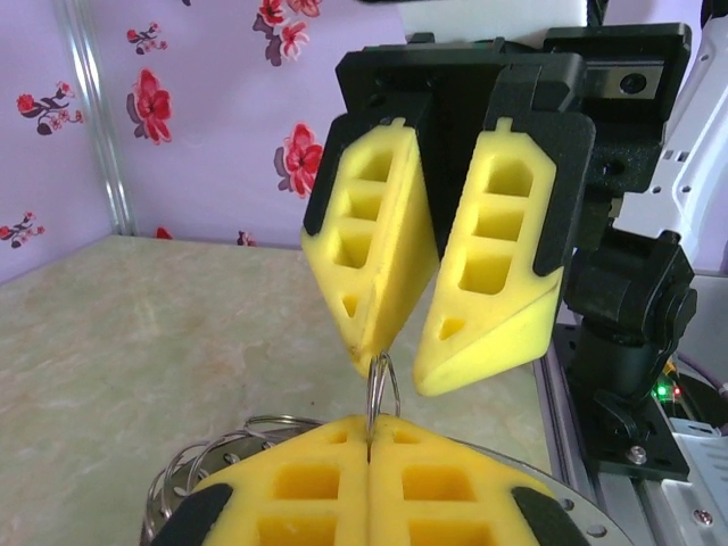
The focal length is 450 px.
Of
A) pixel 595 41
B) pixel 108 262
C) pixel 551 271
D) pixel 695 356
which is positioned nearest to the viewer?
pixel 551 271

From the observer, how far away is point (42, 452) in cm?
34.8

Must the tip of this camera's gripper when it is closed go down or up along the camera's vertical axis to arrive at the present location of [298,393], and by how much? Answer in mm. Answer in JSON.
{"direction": "down", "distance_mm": 81}

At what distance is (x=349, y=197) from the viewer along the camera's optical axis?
0.392 ft

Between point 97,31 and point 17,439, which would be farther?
point 97,31

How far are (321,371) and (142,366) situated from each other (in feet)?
0.594

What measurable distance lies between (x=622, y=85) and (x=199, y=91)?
28.91 inches

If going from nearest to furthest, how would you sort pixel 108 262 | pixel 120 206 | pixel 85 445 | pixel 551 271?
pixel 551 271 → pixel 85 445 → pixel 108 262 → pixel 120 206

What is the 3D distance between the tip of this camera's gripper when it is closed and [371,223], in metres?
0.046

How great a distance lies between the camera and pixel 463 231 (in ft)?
0.342

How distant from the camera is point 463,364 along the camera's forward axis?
0.331 ft

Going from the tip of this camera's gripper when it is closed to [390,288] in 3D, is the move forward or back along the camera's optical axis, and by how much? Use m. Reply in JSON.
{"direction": "forward", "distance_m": 0.019}

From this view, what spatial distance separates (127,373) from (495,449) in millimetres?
350

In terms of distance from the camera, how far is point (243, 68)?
0.691 meters

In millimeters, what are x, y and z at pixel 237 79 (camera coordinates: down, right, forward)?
(-305, -200, 700)

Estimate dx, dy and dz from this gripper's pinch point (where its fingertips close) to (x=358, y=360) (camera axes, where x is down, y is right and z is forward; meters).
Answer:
(-0.009, -0.002, 0.012)

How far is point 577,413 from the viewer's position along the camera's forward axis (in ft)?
1.218

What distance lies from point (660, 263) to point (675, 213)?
0.039m

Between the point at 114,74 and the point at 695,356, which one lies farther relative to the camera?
the point at 114,74

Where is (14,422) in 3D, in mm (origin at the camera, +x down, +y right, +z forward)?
(128, -298, 377)

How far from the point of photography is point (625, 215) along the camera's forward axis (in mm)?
339

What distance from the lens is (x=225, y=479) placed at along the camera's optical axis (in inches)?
2.61

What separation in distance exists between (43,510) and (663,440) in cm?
45.4

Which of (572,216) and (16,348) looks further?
(16,348)

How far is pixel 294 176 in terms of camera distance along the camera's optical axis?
0.748 meters

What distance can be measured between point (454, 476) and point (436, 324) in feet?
0.119

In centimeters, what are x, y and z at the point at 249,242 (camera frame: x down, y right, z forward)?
(-5.4, -20.9, 81.6)
